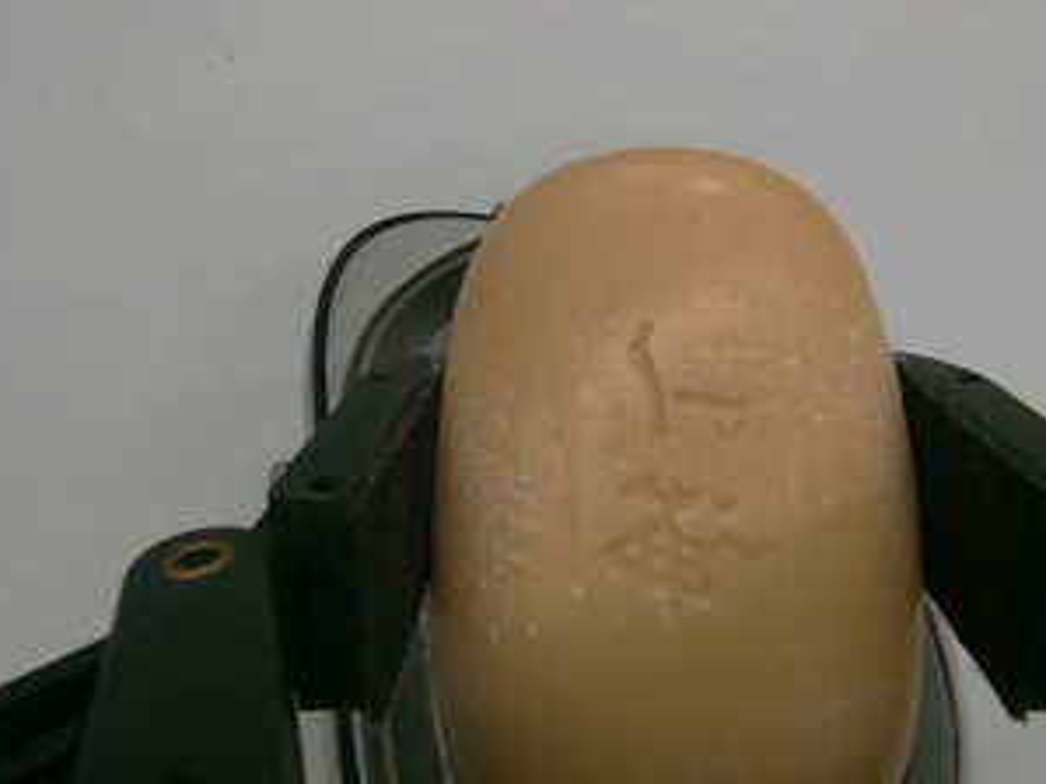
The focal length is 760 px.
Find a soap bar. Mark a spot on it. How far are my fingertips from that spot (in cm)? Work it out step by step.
Where the fingertips would meet: pixel (649, 414), depth: about 11.4 cm
Soap bar: pixel (673, 579), depth: about 7.2 cm
Forward = object depth - fingertip depth = 7.2 - 11.4 = -4.2 cm
Right of the fingertips: about -0.1 cm
Down from the fingertips: about 1.3 cm
Straight-line distance = sqrt(forward^2 + right^2 + down^2) = sqrt((-4.2)^2 + (-0.1)^2 + 1.3^2) = 4.4 cm
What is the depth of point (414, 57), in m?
0.239
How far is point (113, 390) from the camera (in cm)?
17.8
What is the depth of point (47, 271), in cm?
19.4
